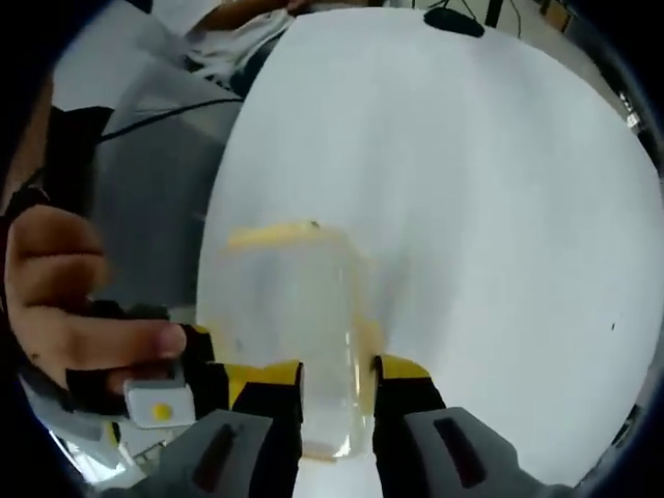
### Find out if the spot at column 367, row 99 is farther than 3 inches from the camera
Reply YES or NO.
YES

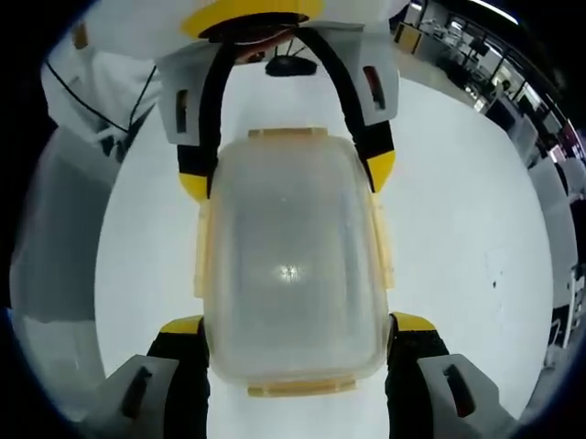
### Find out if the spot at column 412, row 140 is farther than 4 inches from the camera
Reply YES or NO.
YES

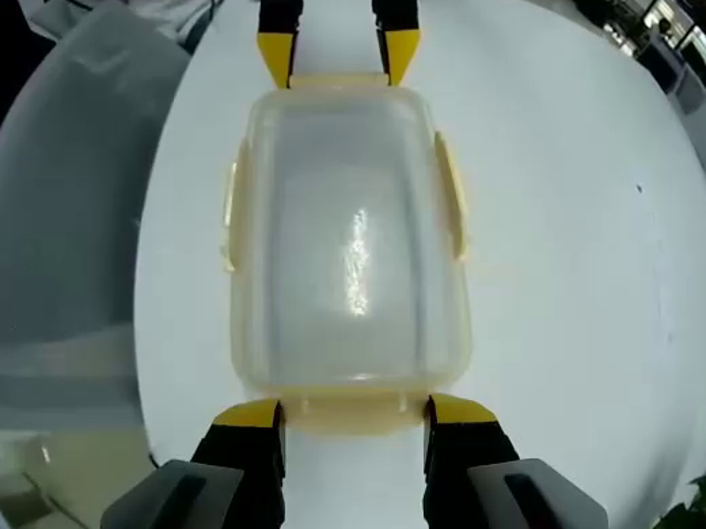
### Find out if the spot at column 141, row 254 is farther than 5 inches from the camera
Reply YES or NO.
YES

